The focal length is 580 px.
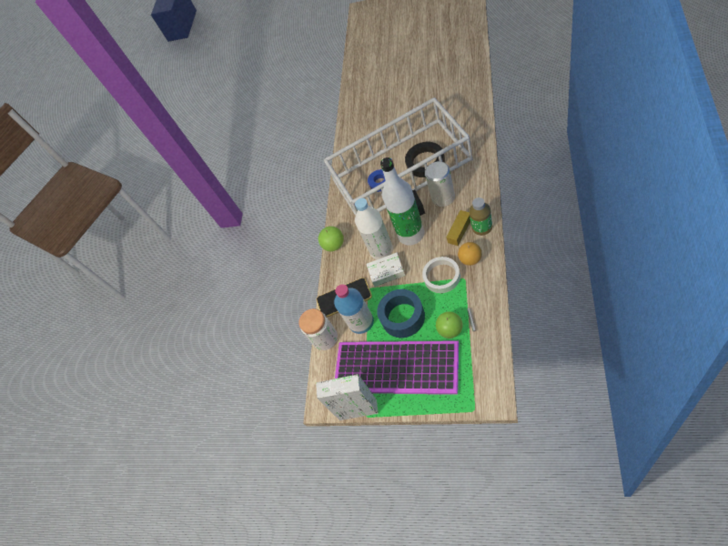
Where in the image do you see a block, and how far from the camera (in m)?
(459, 227), 1.534 m

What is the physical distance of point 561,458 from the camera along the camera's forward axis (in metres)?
2.029

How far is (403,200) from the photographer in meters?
1.425

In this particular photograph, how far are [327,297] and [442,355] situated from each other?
1.184 feet

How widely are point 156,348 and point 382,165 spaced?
5.916ft

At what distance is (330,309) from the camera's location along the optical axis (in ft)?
5.036

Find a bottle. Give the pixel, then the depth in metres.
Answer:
[353,309], 1.381 metres

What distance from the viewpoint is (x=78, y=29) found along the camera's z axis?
1.979 metres

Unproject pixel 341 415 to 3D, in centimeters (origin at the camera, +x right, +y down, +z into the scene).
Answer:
(-5.2, 33.2, 135.3)

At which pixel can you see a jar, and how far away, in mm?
(318, 329), 1398 mm

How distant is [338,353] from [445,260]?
14.36 inches

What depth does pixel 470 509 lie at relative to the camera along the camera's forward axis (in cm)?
202.3

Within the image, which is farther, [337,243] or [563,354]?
[563,354]

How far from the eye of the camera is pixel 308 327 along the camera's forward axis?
4.607ft

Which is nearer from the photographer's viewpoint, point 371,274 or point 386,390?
point 386,390

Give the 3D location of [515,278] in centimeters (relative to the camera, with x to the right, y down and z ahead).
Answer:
(63.2, 2.1, 242.2)

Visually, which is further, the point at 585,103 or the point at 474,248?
the point at 585,103

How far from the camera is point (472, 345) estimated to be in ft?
4.572

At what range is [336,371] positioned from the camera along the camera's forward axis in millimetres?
1435

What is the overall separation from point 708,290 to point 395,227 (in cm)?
78.4
